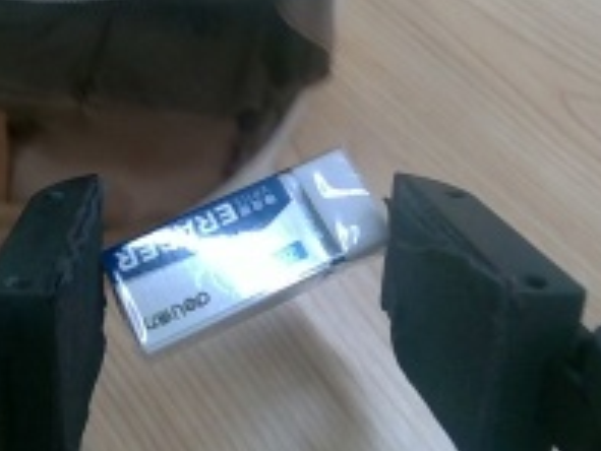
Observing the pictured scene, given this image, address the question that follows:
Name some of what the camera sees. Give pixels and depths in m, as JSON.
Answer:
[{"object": "small eraser", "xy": [236, 260], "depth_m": 0.087}]

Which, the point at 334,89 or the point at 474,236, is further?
the point at 334,89

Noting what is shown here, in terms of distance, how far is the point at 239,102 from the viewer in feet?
0.498

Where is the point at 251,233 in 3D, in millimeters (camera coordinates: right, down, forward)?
(-7, 1, 88)

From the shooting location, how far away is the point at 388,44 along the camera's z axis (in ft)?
0.602

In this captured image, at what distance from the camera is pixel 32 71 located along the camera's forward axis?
15.2 centimetres

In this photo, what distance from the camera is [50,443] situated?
0.225 ft

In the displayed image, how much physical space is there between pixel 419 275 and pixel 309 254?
0.56 inches

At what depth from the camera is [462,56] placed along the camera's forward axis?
18.3 centimetres

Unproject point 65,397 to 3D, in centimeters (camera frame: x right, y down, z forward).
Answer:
(-2.6, 1.9, 7.0)

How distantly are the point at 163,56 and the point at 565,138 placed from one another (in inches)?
3.96

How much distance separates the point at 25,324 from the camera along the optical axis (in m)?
0.065

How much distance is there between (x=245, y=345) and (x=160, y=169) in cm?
4.4

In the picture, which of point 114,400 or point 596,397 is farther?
point 114,400

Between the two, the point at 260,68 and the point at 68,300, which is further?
the point at 260,68

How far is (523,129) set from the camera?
175mm

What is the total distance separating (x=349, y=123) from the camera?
0.172 metres

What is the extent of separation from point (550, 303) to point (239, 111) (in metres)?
0.094
